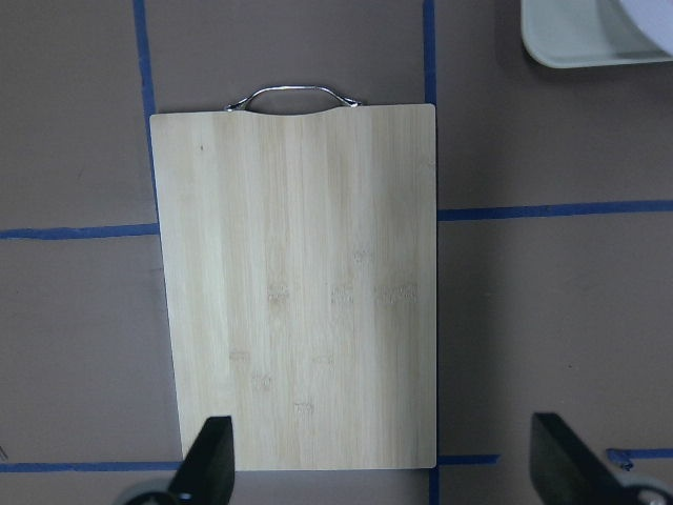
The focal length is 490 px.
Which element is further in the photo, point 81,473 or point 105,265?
point 81,473

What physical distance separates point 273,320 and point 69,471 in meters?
0.269

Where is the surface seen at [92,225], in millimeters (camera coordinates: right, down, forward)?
(-225, -23, 438)

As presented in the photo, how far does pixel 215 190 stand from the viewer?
420mm

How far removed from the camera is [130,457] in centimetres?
48.0

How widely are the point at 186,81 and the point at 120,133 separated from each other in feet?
0.243

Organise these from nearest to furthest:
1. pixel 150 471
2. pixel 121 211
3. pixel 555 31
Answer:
pixel 555 31
pixel 121 211
pixel 150 471

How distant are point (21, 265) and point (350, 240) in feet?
1.001

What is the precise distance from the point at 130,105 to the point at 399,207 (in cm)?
24.7

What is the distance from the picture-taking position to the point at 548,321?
439mm

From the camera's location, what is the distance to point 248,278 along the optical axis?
434mm

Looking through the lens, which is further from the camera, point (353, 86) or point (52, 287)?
point (52, 287)

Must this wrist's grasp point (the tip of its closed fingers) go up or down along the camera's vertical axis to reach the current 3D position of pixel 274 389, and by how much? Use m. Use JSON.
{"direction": "down", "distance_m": 0.070}

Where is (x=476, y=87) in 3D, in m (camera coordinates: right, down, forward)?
(0.113, -0.137, 0.406)

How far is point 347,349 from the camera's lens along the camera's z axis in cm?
44.4

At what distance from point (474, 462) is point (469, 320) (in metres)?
0.143

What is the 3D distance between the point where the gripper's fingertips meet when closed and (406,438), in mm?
324

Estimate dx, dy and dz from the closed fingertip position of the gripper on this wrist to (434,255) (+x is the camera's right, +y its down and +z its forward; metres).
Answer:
(0.070, -0.055, 0.266)

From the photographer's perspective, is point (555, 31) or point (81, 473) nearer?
point (555, 31)

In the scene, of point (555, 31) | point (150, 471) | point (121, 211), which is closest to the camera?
point (555, 31)

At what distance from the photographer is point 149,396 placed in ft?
1.533

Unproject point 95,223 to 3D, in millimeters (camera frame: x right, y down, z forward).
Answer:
(-222, -25, 438)

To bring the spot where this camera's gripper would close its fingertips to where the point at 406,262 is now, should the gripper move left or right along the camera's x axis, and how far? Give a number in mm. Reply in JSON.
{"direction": "right", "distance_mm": 46}

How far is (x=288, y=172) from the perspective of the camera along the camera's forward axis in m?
0.416

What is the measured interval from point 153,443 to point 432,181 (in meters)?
0.366

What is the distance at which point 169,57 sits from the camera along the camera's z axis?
0.409 meters

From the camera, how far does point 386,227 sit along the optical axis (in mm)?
423
